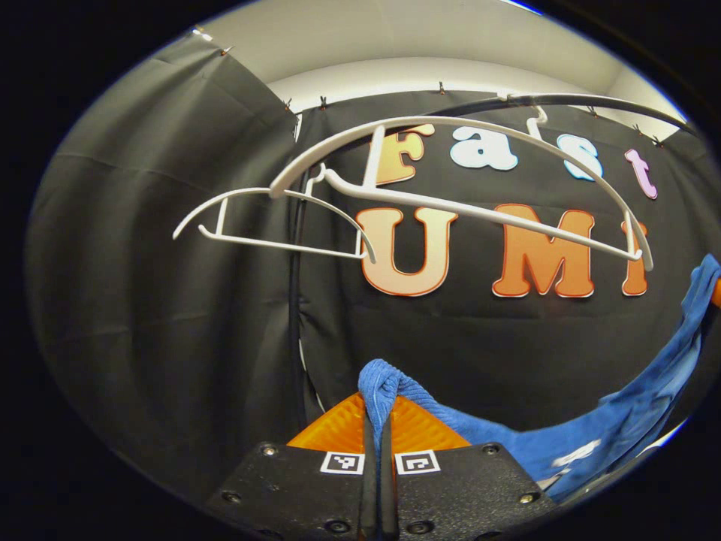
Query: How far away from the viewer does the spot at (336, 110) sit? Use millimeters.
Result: 833mm
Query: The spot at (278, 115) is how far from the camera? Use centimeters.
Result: 75.1cm
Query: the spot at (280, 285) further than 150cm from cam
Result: No
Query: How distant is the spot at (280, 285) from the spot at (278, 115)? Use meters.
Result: 0.787m
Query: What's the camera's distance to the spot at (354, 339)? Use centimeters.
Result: 81.1cm
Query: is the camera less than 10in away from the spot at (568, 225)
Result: No
